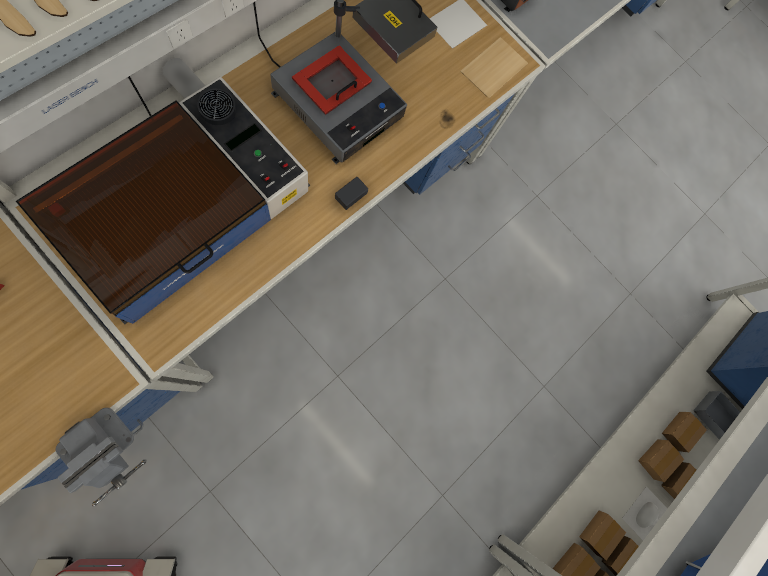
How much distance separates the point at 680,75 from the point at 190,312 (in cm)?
322.7

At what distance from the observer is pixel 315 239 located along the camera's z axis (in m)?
1.545

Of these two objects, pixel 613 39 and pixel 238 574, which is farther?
pixel 613 39

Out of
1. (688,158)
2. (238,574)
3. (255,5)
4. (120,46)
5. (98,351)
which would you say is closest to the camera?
(120,46)

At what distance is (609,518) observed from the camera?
2038 mm

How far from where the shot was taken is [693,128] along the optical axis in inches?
113.88

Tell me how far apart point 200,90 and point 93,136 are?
0.392m

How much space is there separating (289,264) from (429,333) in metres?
1.039

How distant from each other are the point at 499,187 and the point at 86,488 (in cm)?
242.9

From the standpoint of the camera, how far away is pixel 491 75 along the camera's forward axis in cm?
179.0

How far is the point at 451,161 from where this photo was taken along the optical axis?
2182 mm

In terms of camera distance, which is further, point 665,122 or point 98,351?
point 665,122

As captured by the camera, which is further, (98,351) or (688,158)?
(688,158)

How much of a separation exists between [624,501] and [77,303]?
2.319 meters

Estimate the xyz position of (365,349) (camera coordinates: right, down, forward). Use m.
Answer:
(-0.090, 0.298, 2.288)

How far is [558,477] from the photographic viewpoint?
7.499 ft

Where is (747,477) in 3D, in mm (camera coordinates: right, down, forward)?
(1217, 634, 1579)

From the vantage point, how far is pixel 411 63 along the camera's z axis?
175.4 centimetres

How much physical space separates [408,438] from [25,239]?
167.4 cm

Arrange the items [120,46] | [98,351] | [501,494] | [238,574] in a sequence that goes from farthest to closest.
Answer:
[501,494], [238,574], [98,351], [120,46]

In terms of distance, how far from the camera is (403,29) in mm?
1537

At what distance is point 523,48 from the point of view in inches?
72.67

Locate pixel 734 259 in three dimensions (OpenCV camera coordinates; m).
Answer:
(2.022, -0.164, 2.720)
